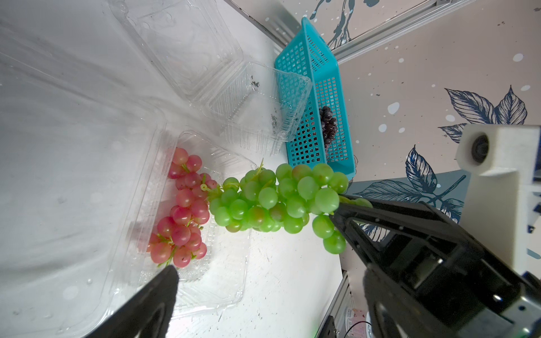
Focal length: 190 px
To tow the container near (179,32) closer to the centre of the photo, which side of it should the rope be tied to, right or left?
right

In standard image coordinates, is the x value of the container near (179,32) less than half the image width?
yes

